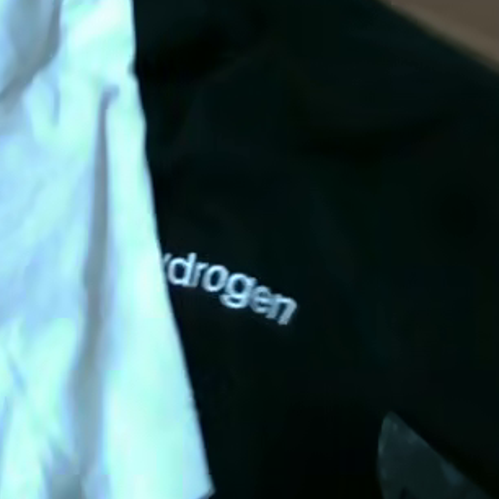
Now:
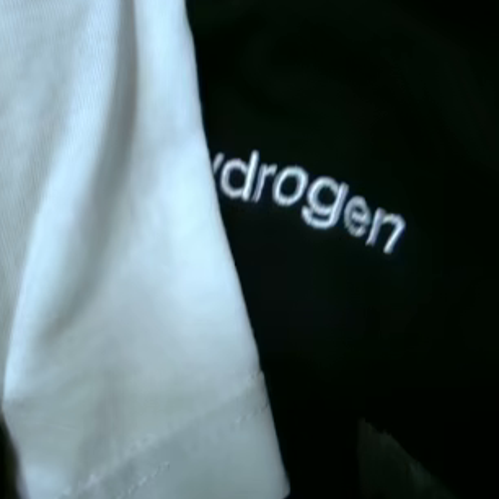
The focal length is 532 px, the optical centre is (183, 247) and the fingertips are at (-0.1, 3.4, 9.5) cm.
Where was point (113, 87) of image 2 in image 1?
[92, 208]
